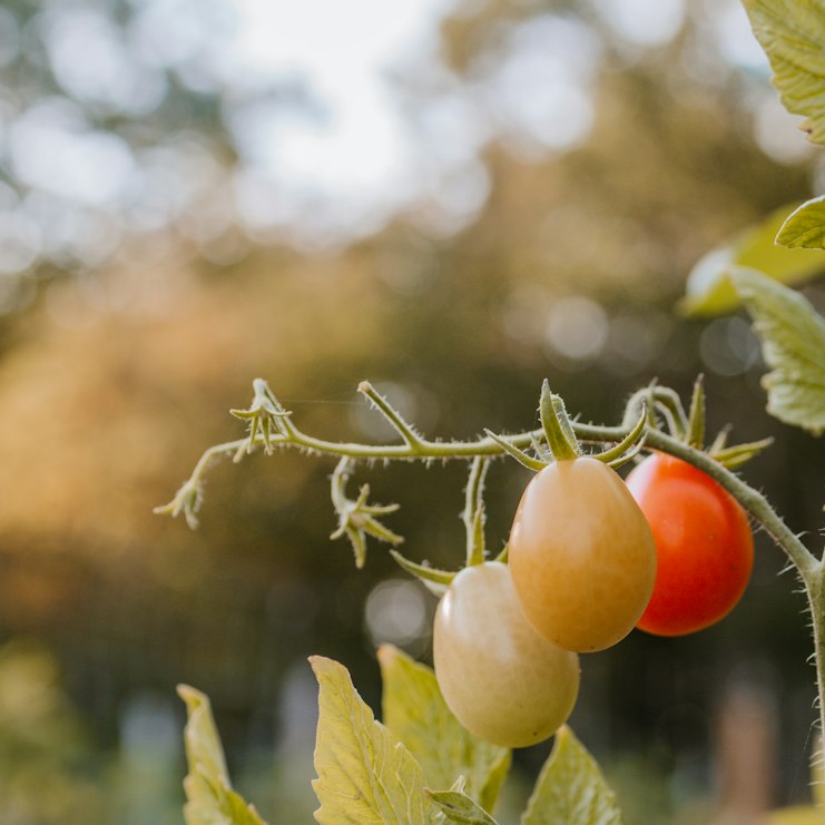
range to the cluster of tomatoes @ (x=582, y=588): 0.34 metres
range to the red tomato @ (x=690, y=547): 0.38 metres
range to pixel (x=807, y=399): 0.42 metres
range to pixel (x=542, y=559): 0.34 metres
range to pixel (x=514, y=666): 0.36 metres
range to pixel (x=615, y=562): 0.34 metres
